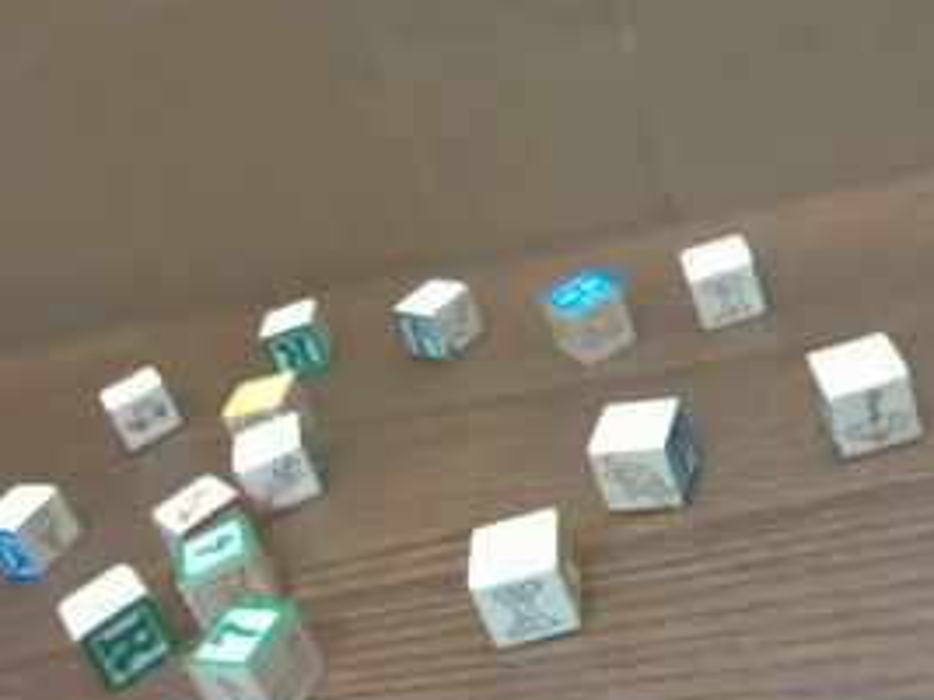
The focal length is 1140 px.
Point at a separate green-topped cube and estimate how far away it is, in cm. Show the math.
Position in the image: (222, 558)
Opposite edges: (179, 591), (260, 550)
Span in the image = √((260 - 179)² + (591 - 550)²) = 91 px
Actual span ≈ 3.3 cm
Distance = focal length · actual span / span in the image = 1140 · 3.3 / 91 = 41.3 cm
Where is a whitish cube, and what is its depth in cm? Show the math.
Position in the image: (526, 579)
Opposite edges: (507, 520), (540, 637)
Span in the image = √((540 - 507)² + (637 - 520)²) = 122 px
Actual span ≈ 3.9 cm
Distance = focal length · actual span / span in the image = 1140 · 3.9 / 122 = 36.4 cm
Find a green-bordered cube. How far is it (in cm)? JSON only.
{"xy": [253, 663], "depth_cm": 37.1}
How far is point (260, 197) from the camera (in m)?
0.74
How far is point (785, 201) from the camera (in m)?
0.63
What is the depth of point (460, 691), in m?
0.37
